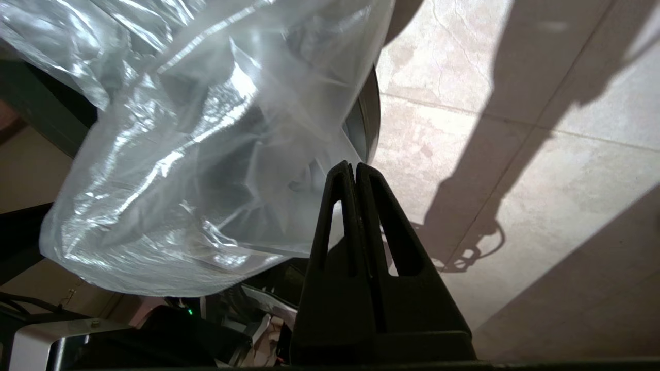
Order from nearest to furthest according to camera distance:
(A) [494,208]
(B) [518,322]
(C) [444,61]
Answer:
(C) [444,61] → (A) [494,208] → (B) [518,322]

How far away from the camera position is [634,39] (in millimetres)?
317

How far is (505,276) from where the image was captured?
66.0cm

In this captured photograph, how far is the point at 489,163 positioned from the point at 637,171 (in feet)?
0.572

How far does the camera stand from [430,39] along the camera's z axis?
377 mm

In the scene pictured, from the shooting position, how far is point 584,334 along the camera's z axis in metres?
0.711

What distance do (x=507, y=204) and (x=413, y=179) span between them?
0.507 ft

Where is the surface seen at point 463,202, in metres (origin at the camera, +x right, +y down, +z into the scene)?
(0.221, 0.027, 0.557)

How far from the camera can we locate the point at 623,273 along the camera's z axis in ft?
1.785

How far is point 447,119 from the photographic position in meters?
0.450

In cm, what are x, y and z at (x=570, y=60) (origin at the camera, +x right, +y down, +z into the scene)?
(25.2, -13.3, 34.7)

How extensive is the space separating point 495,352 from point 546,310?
0.339 m

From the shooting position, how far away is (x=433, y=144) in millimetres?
490

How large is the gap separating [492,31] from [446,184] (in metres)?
0.251

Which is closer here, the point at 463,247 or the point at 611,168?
the point at 611,168

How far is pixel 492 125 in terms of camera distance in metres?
0.436

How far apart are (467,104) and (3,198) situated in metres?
0.908

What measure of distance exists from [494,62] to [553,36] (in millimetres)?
58

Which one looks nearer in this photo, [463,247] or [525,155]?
[525,155]

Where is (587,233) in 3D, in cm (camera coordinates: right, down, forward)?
(40.7, 7.6, 52.1)

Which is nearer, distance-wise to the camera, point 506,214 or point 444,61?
point 444,61

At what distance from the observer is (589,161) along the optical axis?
43.0 cm

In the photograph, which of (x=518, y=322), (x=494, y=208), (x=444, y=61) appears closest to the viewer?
(x=444, y=61)
